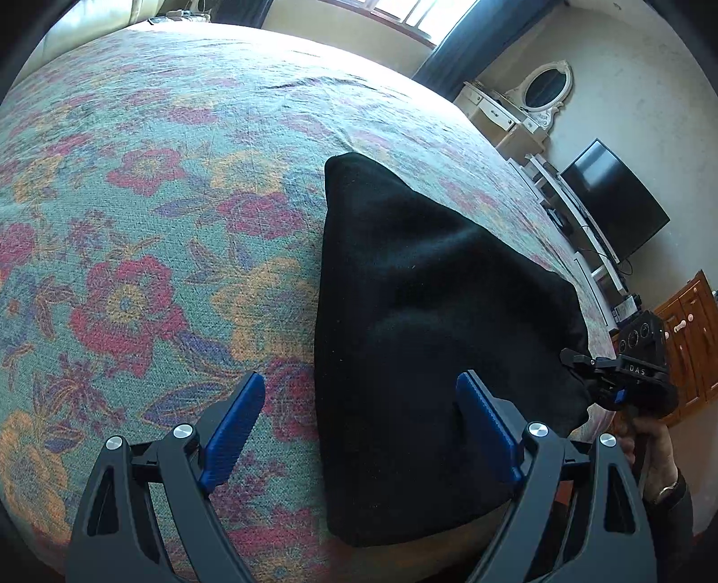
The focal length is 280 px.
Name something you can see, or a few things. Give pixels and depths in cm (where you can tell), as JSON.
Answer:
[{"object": "oval mirror", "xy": [545, 85]}, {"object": "television", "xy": [615, 202]}, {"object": "flowered bedspread", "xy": [134, 224], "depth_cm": 13.2}]

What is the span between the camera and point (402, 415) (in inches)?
4.29

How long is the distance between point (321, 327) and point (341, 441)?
0.185 feet

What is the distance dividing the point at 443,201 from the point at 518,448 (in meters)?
0.36

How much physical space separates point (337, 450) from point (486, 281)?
15.0 cm

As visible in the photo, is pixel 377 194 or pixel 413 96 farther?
pixel 413 96

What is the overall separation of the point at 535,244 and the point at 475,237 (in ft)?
1.40

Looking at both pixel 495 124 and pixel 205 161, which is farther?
pixel 495 124

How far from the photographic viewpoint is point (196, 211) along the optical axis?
162 mm

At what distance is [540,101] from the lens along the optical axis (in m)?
1.78

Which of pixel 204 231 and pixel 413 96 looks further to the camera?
pixel 413 96

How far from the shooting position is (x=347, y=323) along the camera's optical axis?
12.7 centimetres

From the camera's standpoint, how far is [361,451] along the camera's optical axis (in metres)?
0.10

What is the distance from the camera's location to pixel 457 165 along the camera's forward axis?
505 millimetres

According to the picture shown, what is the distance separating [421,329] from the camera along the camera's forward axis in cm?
13.7

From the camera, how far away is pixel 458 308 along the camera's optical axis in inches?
6.26

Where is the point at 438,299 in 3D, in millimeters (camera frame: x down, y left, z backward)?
(0, -45, -154)

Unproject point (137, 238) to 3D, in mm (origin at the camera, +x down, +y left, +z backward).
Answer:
(-39, 142, -129)
